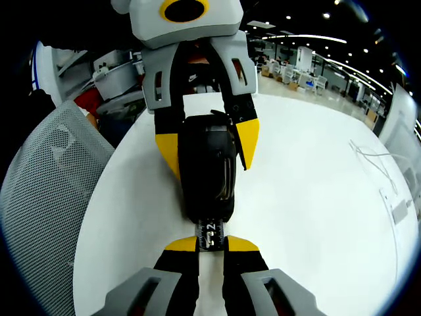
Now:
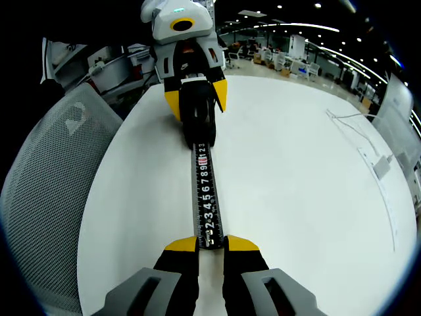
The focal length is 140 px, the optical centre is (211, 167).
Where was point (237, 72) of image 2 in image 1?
hidden
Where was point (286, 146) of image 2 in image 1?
[318, 214]
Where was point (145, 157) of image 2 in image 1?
[134, 224]
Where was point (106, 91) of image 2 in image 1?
[110, 99]
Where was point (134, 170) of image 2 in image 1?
[123, 242]
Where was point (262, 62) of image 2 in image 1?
[269, 75]
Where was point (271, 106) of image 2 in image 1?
[299, 147]
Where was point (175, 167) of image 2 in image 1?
hidden
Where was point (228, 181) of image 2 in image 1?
hidden
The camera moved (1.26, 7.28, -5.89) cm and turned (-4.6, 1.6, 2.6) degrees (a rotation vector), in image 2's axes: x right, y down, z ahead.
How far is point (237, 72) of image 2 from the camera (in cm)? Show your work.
In image 1: hidden, so can't triangulate
Depth by eye ≈ 270.9 cm
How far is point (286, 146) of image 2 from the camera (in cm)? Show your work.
In image 1: (318, 214)
Lens distortion: too large to triangulate
Depth by eye ≈ 19.0 cm
